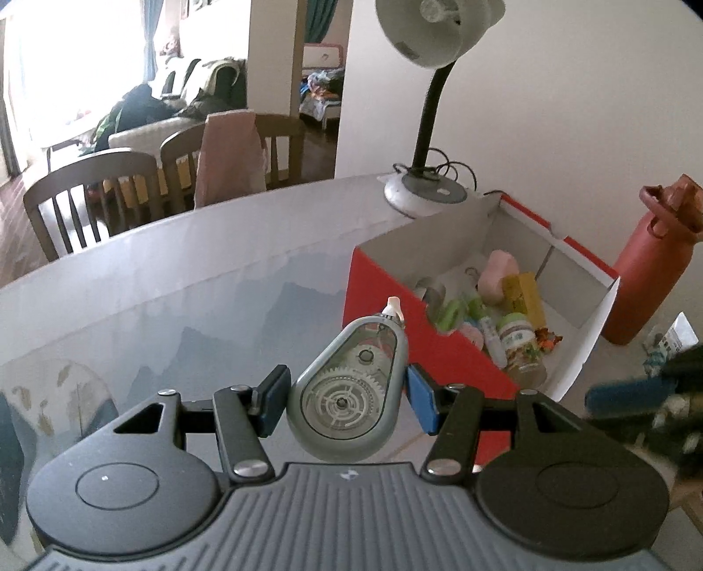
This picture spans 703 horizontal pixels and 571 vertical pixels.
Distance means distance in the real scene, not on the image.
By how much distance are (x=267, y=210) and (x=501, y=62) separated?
1.880 feet

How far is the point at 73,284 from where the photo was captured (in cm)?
34.4

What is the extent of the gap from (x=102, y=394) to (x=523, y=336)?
43.4cm

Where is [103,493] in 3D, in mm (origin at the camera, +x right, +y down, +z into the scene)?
(-47, 39, 41)

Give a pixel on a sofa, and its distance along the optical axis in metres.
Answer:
(179, 102), 1.782 metres

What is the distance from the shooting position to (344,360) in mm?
148

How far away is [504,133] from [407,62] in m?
0.344

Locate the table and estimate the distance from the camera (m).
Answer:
(198, 282), 0.377 m

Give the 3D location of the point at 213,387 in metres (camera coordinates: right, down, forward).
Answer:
(-0.126, 0.089, 0.281)

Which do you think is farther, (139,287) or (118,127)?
(118,127)

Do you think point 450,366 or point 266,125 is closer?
point 450,366

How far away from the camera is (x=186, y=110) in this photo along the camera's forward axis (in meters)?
1.406

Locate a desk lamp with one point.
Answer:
(427, 131)

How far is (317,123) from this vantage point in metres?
3.110

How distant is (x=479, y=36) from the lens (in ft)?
0.905

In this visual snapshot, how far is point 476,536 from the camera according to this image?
3.9 cm

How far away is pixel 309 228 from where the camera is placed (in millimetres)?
479

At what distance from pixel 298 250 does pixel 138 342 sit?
239 mm

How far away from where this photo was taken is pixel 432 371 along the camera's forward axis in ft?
0.829

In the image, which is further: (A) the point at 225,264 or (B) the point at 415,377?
(A) the point at 225,264
